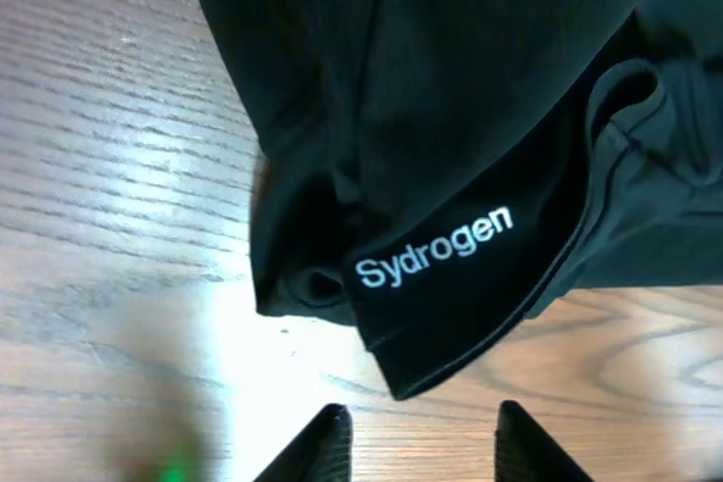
whats the distance gripper tips -> the white logo at (x=377, y=272)
Report lengths in meters.
=> That's about 0.053 meters.
What distance is the garment at (x=528, y=150) from the camera at in meters?
=> Approximately 0.149 meters.
Please state the horizontal and vertical adjustment that aligns the gripper's axis with the garment at (x=528, y=150). Report lengths in meters.
=> Move the gripper 0.038 meters to the right and 0.038 meters up.
